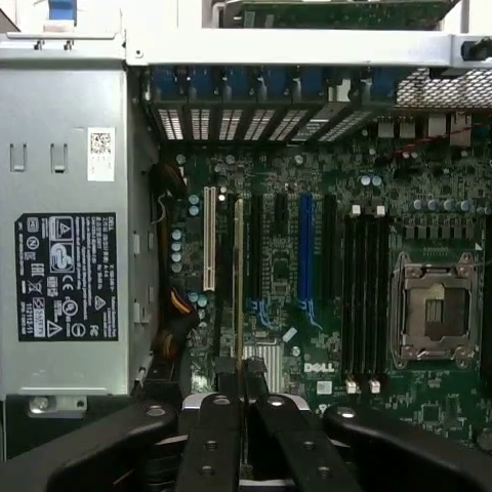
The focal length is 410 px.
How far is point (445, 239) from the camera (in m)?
0.35
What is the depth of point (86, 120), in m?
0.20
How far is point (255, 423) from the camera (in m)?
0.11
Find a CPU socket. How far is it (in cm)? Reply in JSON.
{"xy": [435, 323], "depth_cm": 34.9}
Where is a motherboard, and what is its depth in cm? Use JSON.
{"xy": [339, 263], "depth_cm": 34.8}
